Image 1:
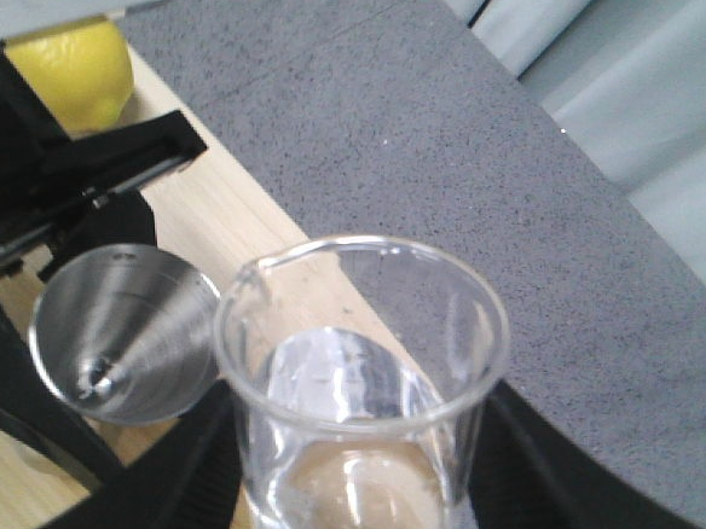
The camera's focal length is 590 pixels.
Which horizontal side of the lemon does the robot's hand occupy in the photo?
right
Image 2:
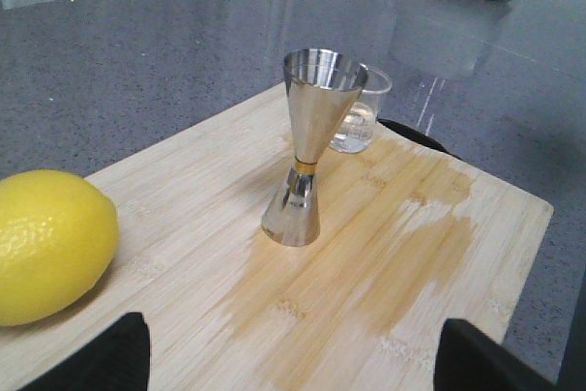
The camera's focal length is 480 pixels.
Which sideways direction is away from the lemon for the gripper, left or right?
right
